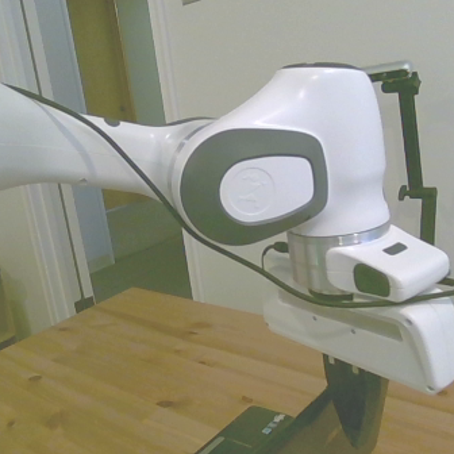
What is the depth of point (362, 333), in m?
0.434
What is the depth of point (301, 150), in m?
0.369
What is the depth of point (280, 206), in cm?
37.3
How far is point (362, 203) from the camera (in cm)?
40.6
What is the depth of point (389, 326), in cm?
41.1
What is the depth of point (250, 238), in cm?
38.5
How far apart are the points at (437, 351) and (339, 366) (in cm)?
11.5
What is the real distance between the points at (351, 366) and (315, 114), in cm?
22.5
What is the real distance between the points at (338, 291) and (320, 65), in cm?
17.8
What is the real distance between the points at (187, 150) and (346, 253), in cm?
14.4
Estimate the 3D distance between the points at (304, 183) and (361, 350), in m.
0.160
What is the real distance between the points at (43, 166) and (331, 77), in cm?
23.7
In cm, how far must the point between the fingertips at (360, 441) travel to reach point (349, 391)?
6.1
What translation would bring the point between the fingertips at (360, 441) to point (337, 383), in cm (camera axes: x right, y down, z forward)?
-2.4, -5.8, -1.2
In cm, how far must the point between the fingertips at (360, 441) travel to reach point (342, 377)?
7.2
